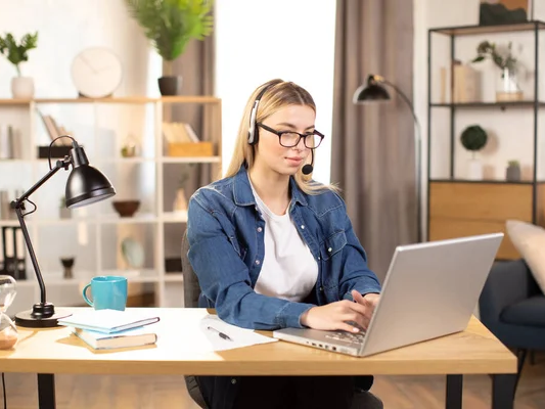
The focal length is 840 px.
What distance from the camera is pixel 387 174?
5259mm

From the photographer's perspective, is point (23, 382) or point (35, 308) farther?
point (23, 382)

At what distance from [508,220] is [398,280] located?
3.09 m

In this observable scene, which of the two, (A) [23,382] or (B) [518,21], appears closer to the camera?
(A) [23,382]

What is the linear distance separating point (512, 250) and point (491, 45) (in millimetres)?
1212

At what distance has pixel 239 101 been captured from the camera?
207 inches

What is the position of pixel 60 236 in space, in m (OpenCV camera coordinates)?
(-1.33, 0.20, 5.26)

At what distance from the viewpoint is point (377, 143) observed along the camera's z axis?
520cm

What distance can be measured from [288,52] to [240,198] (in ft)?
10.5

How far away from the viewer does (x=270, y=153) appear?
7.05ft

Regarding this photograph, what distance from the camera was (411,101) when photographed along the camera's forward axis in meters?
5.23

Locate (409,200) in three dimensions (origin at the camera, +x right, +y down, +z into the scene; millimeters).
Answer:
(866, -23, 5308)

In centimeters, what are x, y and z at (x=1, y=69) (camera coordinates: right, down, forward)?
(-162, -81, 498)

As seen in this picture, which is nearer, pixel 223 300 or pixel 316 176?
pixel 223 300

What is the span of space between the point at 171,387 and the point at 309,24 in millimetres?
2552

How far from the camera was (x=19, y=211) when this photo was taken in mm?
2035

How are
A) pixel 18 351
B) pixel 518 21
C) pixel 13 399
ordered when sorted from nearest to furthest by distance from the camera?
pixel 18 351 < pixel 13 399 < pixel 518 21

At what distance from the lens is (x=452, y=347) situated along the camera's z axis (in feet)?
5.66

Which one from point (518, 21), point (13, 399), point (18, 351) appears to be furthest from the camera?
point (518, 21)

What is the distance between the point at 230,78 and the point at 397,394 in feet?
8.06

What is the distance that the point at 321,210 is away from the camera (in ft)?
7.44

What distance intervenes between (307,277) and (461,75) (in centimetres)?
304

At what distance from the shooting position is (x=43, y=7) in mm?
5087
